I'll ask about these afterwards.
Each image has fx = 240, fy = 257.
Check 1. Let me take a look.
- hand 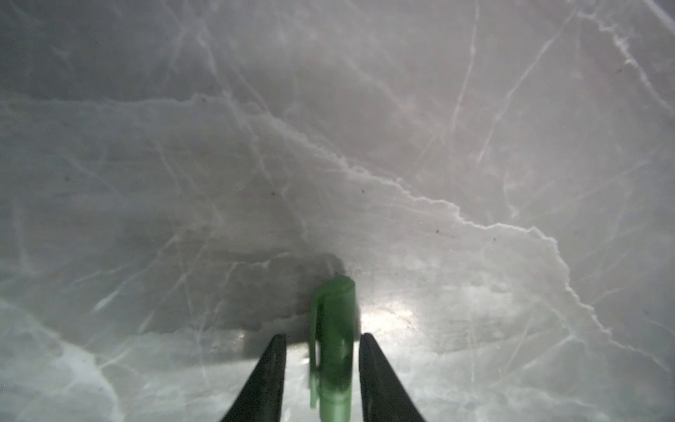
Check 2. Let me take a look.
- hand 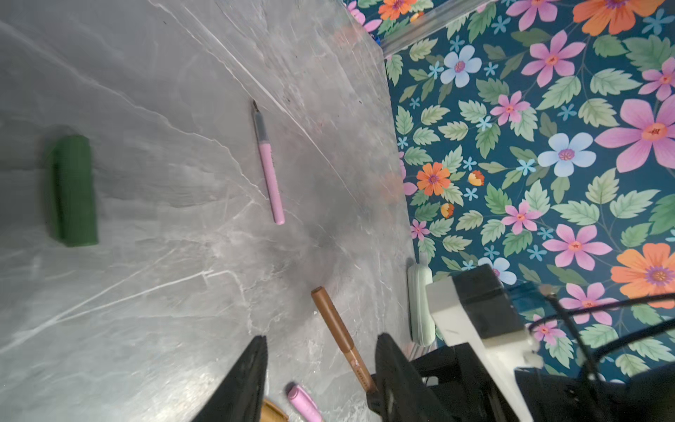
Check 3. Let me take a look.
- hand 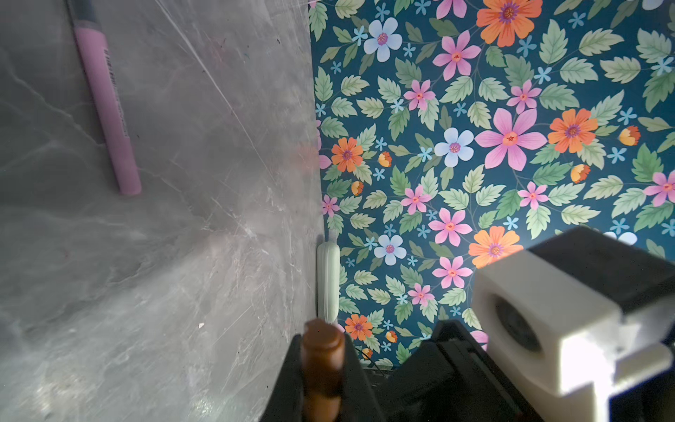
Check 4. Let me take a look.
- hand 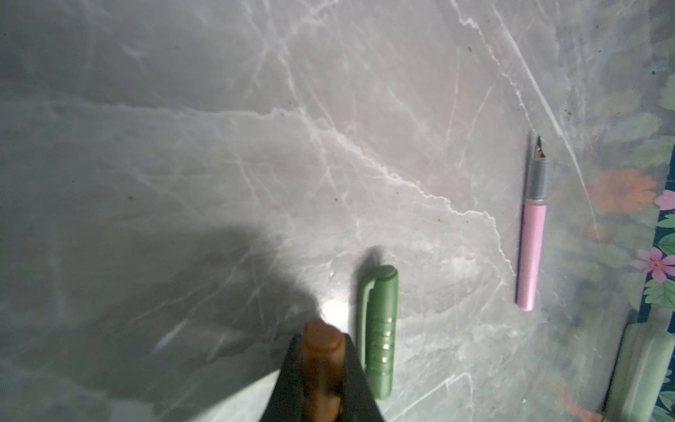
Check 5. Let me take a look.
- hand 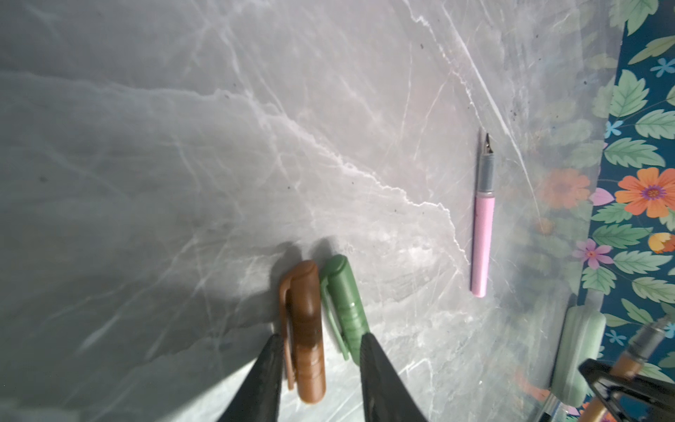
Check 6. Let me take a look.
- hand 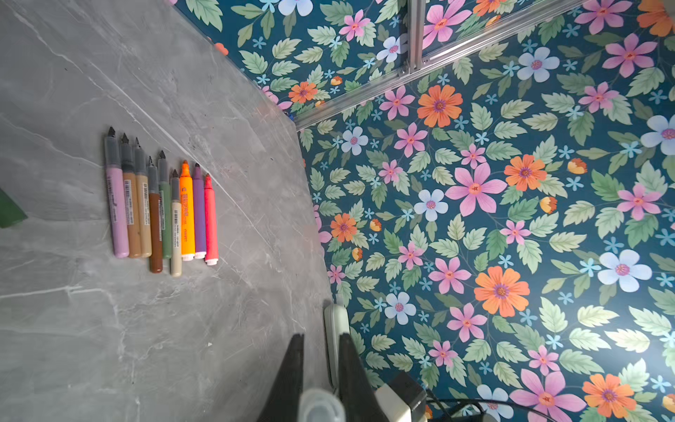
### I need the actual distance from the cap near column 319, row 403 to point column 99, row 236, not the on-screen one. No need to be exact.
250 mm

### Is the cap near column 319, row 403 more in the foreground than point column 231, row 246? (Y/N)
Y

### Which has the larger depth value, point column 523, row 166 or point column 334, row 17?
Point column 523, row 166

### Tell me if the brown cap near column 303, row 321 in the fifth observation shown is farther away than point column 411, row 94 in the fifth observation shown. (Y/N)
N

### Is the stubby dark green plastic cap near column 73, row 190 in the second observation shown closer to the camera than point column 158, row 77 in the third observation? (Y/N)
Y

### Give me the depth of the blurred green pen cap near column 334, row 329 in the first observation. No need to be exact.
88 mm

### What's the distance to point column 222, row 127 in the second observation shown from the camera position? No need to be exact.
215 mm

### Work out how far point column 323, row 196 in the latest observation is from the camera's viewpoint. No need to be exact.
797 mm

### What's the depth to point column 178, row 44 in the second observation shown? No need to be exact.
193 mm

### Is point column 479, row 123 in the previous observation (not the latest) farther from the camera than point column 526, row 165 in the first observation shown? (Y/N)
Y

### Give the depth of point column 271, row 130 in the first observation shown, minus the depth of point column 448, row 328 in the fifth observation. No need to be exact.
-107 mm

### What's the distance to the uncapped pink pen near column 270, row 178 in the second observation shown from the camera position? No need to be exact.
246 mm

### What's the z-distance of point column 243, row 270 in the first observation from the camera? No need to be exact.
90 mm

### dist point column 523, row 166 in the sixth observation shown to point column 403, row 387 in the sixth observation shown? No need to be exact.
644 mm

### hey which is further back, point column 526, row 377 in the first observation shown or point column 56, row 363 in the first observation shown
Point column 526, row 377 in the first observation shown

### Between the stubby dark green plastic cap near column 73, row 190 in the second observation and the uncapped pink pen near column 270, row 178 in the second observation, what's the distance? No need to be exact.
145 mm

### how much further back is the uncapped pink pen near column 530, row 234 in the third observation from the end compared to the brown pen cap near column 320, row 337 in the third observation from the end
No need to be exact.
99 mm

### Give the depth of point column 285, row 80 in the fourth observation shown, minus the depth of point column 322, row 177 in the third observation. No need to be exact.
-598 mm

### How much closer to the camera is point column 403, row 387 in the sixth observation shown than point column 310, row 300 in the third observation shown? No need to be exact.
279 mm

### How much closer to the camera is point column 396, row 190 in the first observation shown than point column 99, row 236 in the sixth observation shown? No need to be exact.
119 mm

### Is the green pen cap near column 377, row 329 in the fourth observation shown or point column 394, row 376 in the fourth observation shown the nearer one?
The green pen cap near column 377, row 329 in the fourth observation shown

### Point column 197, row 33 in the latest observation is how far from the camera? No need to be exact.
418 mm

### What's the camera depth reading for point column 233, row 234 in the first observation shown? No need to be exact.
87 mm

